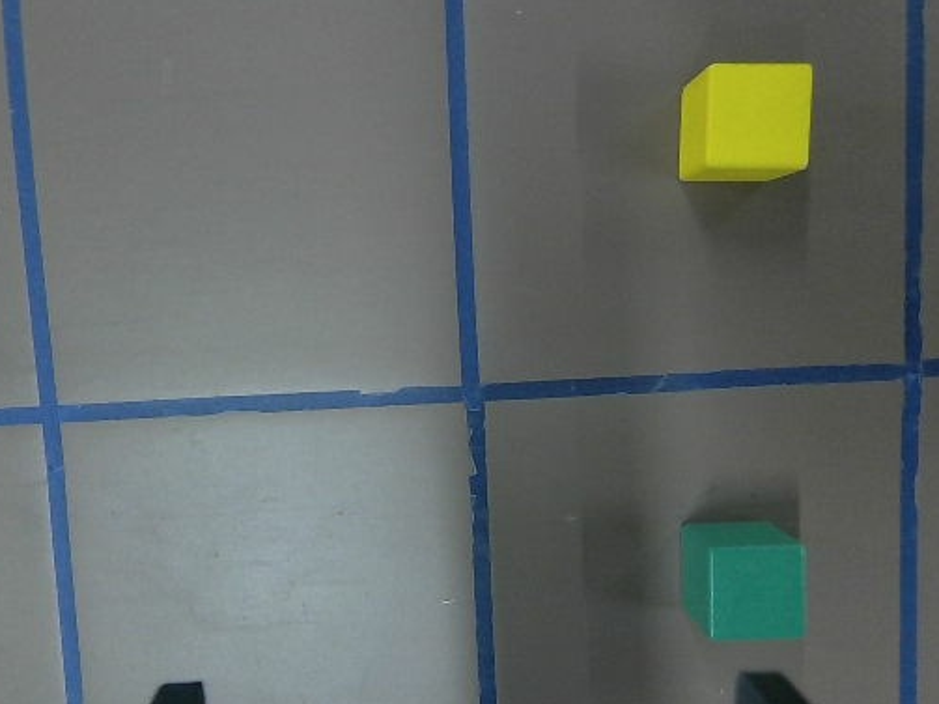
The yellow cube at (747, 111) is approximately 6 cm in width.
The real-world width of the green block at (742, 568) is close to 6 cm.
